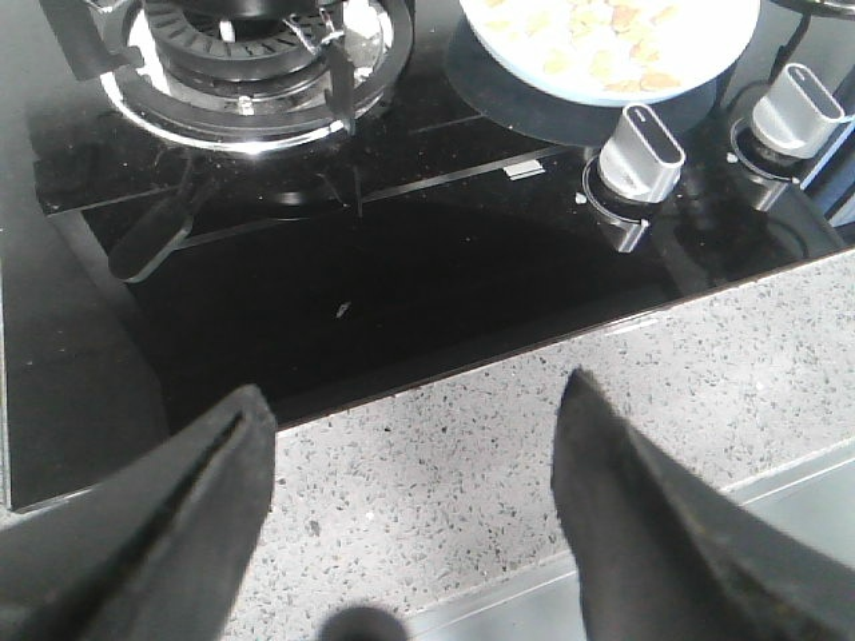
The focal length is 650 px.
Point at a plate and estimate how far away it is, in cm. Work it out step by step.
Position in the image: (589, 52)
Opposite edges: (490, 53), (740, 53)
Size in the image = 740 - 490 = 250 px
Actual size ≈ 14.6 cm
Distance = focal length · actual size / size in the image = 650 · 14.6 / 250 = 38.0 cm
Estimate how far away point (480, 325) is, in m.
0.309
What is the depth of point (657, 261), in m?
0.333
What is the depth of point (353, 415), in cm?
28.8
